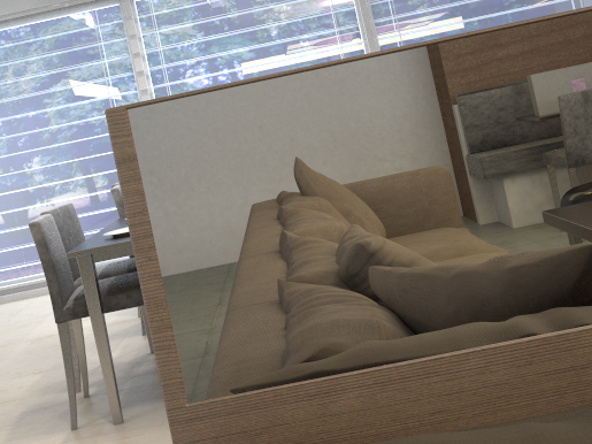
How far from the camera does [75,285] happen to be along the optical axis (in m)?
4.29

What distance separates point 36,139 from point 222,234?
6858 mm

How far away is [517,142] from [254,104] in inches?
10.9

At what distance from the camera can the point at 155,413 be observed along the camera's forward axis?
3.76 meters

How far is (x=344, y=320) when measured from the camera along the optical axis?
3.59ft

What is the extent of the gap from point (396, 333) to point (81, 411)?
3106 millimetres

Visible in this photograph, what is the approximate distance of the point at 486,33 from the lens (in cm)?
107

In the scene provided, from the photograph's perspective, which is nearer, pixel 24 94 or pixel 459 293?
pixel 459 293

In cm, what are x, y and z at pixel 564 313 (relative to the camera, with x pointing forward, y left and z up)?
(110, -28, -9)

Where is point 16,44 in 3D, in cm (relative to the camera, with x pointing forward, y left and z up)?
(756, 214, 135)

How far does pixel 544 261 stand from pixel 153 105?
1.44ft

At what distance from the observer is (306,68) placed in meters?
1.06

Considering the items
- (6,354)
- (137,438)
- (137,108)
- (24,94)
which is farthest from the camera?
(24,94)

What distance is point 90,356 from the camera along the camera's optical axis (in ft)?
16.4

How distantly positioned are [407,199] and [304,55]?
6651 millimetres

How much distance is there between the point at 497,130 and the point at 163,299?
0.39m

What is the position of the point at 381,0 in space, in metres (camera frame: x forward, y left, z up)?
(7.59, -0.65, 1.66)

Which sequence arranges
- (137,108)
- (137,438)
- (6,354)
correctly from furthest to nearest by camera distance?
(6,354)
(137,438)
(137,108)

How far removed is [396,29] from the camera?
761 centimetres

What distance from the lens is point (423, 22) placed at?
7.61 metres

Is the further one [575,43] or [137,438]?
[137,438]

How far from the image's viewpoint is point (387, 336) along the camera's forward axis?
43.2 inches
